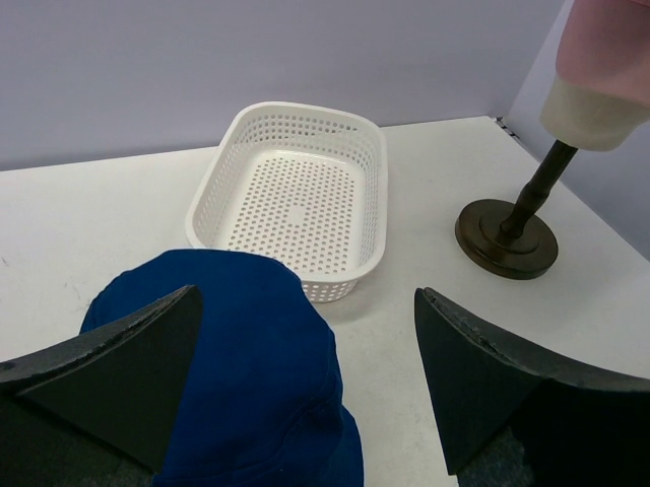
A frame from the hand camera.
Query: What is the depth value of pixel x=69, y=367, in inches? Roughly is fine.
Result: Roughly 3 inches from the viewpoint.
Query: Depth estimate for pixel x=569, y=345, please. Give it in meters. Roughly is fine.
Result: Close to 0.51 meters.
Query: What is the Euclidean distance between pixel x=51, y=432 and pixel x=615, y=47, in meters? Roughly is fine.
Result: Just about 0.42 meters.
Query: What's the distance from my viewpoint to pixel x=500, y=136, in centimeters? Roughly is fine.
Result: 84 centimeters from the camera.
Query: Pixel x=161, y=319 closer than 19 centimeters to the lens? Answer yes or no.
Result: Yes.
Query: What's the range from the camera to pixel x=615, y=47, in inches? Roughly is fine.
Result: The depth is 12 inches.
